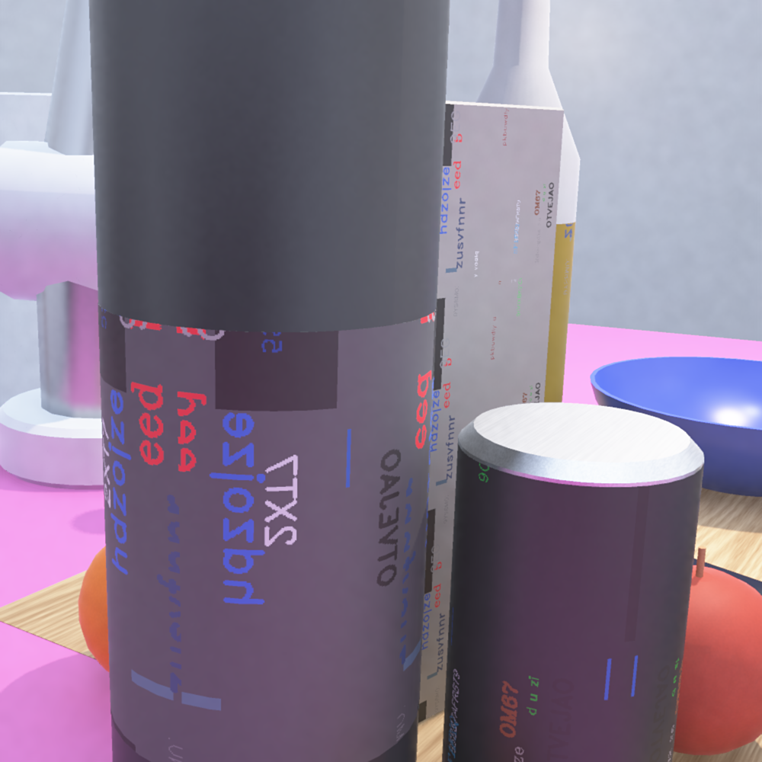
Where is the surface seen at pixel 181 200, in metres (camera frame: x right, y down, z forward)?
(-0.044, -0.040, 0.233)

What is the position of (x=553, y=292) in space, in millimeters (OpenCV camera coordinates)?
(100, -51, 614)

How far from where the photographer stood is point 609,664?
0.884ft

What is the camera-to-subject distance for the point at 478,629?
281mm

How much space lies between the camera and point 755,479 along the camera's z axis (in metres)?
0.58

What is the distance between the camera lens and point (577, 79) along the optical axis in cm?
283.8

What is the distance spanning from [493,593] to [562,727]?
0.04 metres

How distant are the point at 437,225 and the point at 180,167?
68 millimetres

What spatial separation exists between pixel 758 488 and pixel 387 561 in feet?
1.26

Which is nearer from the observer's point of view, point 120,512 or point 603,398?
point 120,512

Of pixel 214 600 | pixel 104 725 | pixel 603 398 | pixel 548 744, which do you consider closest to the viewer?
pixel 214 600

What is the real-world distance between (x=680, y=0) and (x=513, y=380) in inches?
105.89

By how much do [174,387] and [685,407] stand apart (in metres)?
0.54

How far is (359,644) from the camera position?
0.27 metres

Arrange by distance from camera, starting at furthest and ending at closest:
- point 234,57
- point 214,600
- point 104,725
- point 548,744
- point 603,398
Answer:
point 603,398
point 104,725
point 548,744
point 214,600
point 234,57

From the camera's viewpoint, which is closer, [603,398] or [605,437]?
[605,437]

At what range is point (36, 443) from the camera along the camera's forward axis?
583 mm

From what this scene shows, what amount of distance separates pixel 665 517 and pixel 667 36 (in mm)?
2771

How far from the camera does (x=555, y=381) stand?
63.2 centimetres

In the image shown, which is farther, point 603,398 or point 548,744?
point 603,398

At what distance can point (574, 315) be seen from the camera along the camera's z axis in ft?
9.78

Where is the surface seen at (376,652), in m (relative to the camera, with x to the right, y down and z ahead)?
(-0.001, 0.069, 0.269)

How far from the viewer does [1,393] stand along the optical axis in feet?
7.12
